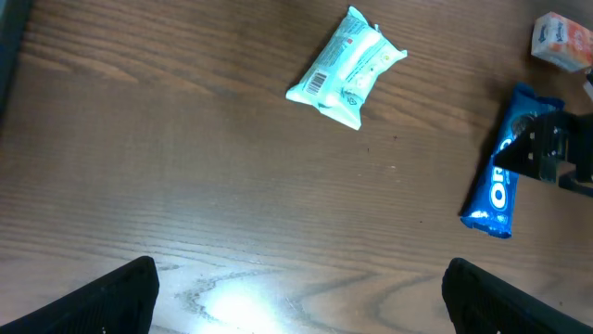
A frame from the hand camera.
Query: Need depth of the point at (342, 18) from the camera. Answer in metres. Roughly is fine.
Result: 0.35 m.
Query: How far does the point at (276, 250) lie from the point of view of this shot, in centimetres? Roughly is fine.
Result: 33 cm.
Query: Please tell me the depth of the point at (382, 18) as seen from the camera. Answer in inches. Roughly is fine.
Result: 14 in.
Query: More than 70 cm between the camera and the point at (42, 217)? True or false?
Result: False.
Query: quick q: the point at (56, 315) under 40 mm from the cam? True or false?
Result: False.
